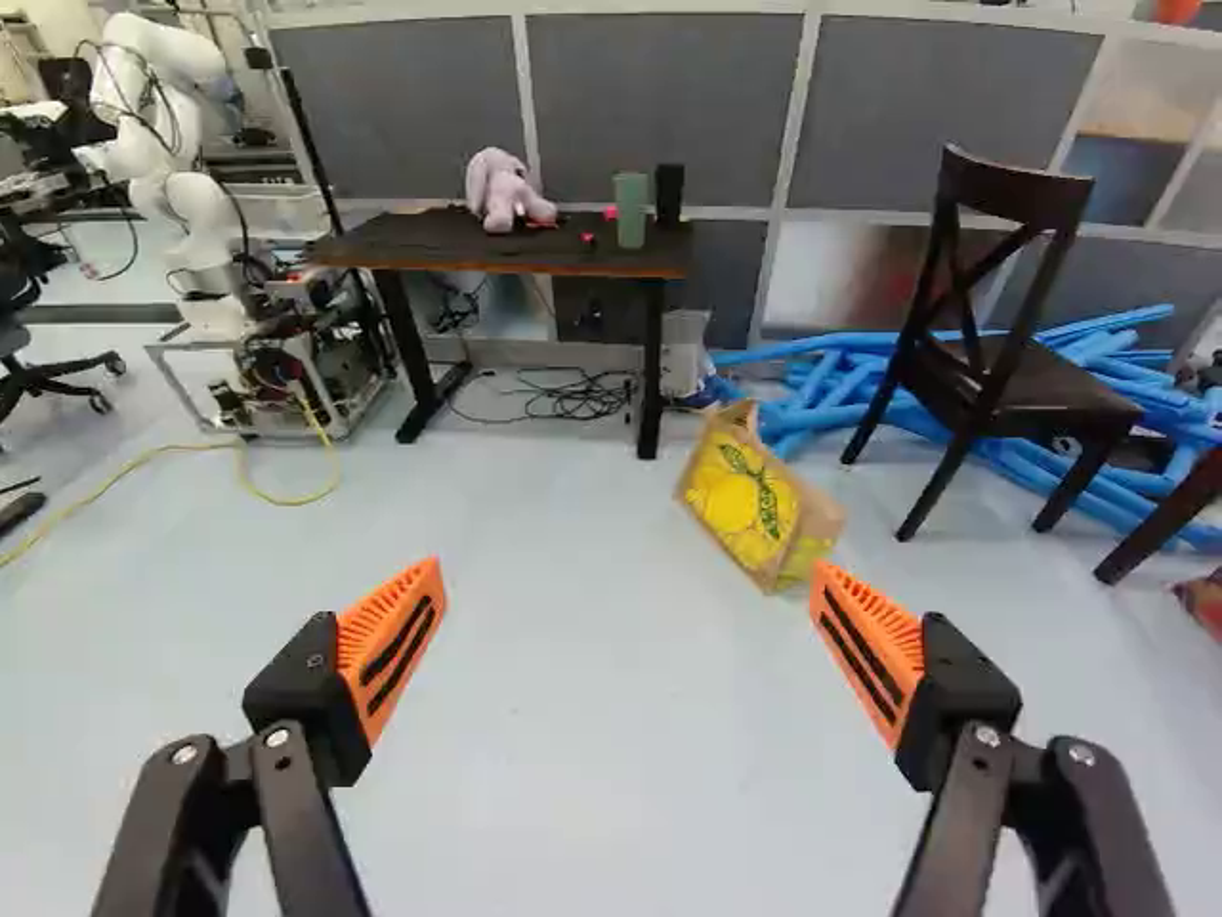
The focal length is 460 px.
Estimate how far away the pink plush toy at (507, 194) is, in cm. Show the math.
Real size ≈ 20.1 cm
Edge pixels: (476, 217), (528, 179)
Size in the image = √((528 − 476)² + (217 − 179)²) = 64 px
Depth = focal length × real size ÷ size in the image = 460 × 20.1 ÷ 64 = 144.5 cm
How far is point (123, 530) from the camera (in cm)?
129.9
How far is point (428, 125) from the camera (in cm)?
145.8
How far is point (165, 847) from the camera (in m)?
0.08
